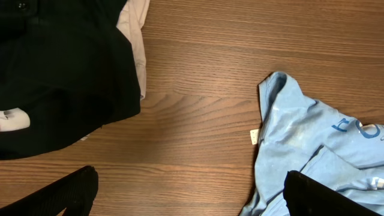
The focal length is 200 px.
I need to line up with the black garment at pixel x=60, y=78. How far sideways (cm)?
Left: 12.0 centimeters
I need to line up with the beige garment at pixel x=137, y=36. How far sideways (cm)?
Left: 7.2 centimeters
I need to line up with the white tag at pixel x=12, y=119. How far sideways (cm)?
Left: 17.4 centimeters
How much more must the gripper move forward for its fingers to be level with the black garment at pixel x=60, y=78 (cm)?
Roughly 9.9 centimeters
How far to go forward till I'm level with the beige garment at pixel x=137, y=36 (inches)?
Roughly 7.8 inches
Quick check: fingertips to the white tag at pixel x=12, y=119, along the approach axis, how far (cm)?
Roughly 9.2 centimeters
